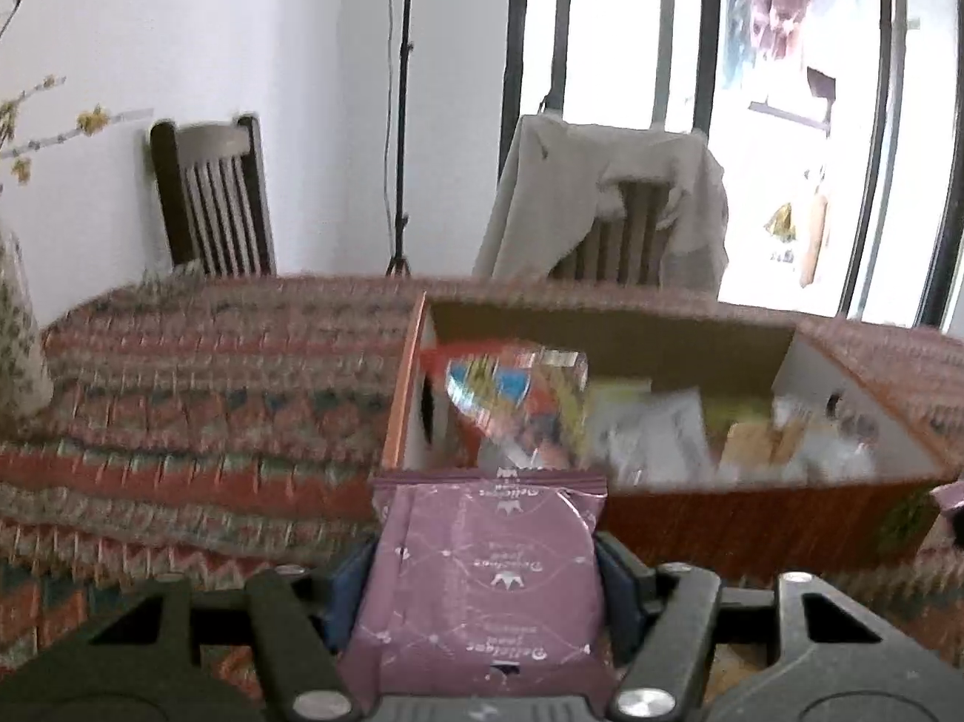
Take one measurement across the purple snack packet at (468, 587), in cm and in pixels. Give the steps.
Real size ≈ 5.4 cm
Edge pixels: (366, 587), (601, 587)
Size in pixels = 601 − 366 = 235 px
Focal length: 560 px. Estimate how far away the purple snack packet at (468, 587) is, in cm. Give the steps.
Depth = focal length × real size ÷ size in pixels = 560 × 5.4 ÷ 235 = 12.9 cm
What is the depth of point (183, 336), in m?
0.500
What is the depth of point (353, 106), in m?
1.637
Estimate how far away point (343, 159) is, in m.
1.739
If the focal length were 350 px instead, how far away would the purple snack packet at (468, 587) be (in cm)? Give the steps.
Depth = focal length × real size ÷ size in pixels = 350 × 5.4 ÷ 235 = 8.0 cm
